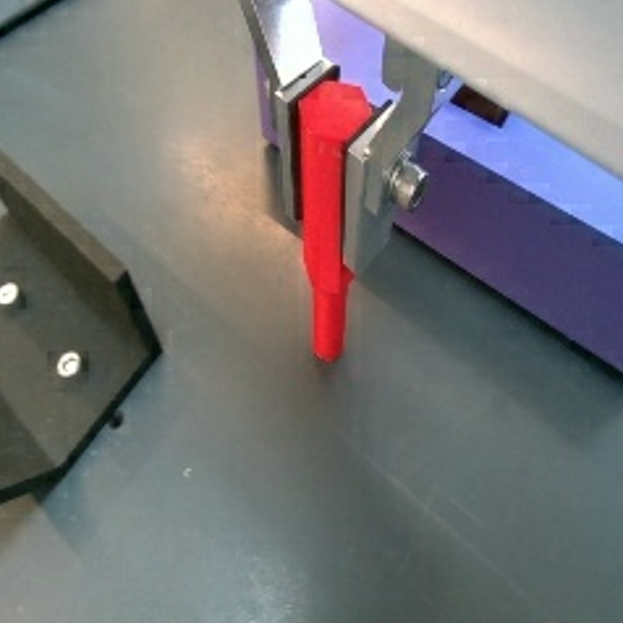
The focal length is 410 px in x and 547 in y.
From the camera's point of view, is the spot at pixel <82, 116> or the spot at pixel <166, 265> farther away?
Answer:
The spot at pixel <82, 116>
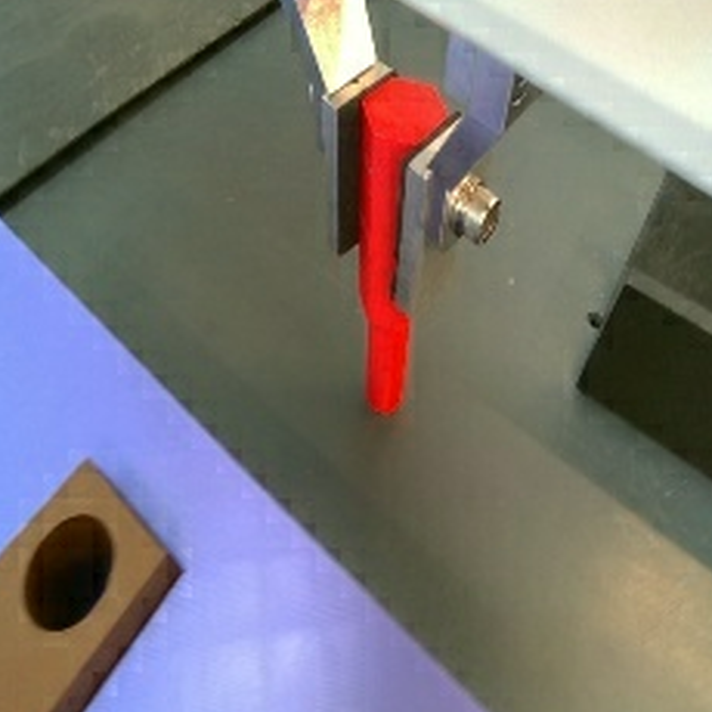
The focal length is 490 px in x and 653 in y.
From the camera's point of view, is the spot at pixel <212, 636> or the spot at pixel <82, 363> farther away?
Answer:
The spot at pixel <82, 363>
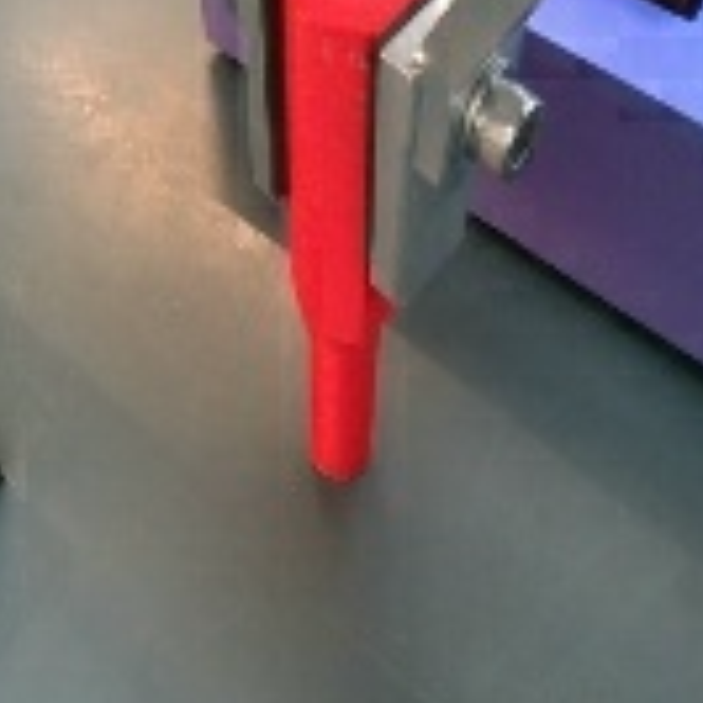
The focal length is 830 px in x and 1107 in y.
From the camera's point of view, is the spot at pixel <155, 66> or the spot at pixel <658, 467> farther away?
Answer:
The spot at pixel <155, 66>
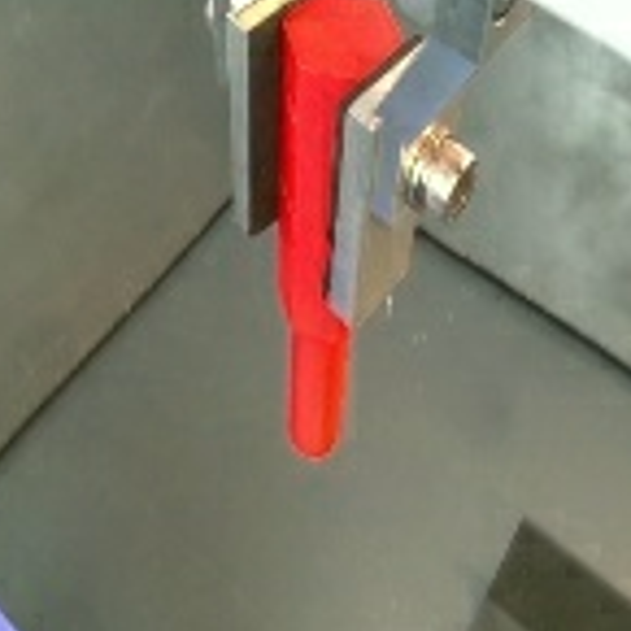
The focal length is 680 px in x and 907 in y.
From the camera's point of view, is the spot at pixel <115, 493> or the spot at pixel <537, 372> farther away?
Answer:
The spot at pixel <537, 372>
